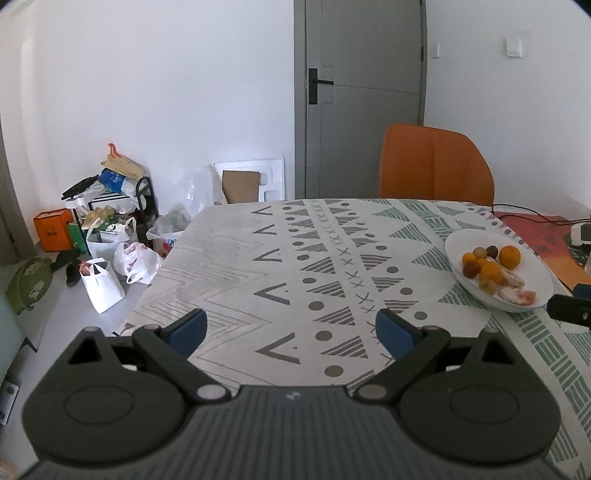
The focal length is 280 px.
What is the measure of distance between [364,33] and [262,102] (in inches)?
31.37

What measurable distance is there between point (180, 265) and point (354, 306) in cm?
25.7

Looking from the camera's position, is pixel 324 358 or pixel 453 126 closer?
pixel 324 358

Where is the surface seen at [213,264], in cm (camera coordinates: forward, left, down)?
(39.3, 11.7, 2.6)

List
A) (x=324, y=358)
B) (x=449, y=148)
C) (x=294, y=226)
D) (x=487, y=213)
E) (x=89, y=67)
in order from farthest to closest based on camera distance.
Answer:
(x=89, y=67)
(x=449, y=148)
(x=487, y=213)
(x=294, y=226)
(x=324, y=358)

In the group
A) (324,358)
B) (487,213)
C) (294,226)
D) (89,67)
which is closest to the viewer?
(324,358)

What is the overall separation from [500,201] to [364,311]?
3.743 ft

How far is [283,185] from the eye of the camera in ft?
5.711

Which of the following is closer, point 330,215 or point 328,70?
point 330,215

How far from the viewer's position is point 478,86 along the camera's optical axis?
0.963 meters

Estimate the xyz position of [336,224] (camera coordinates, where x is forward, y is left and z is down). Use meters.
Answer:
(0.493, -0.079, -0.041)

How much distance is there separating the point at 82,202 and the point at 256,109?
4.288ft

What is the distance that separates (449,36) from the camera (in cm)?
103.4

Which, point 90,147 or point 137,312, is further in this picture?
point 90,147

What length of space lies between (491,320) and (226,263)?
379 mm

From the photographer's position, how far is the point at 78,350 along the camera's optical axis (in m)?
0.066

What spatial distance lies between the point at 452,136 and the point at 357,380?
3.025 feet

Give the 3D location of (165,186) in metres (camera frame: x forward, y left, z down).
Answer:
(1.699, 0.870, -0.413)

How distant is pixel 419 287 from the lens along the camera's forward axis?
344mm

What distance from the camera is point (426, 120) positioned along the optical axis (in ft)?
5.038

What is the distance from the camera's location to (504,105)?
826mm

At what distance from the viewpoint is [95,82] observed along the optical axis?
48.97 inches

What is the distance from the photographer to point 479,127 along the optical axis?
1.046m
